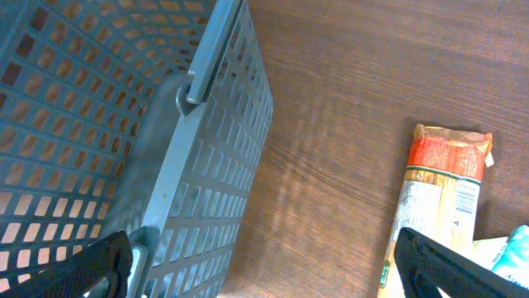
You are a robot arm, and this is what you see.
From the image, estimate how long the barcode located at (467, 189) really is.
Roughly 0.037 m
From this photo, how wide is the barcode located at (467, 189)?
Roughly 0.025 m
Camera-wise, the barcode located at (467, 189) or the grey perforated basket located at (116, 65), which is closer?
The barcode
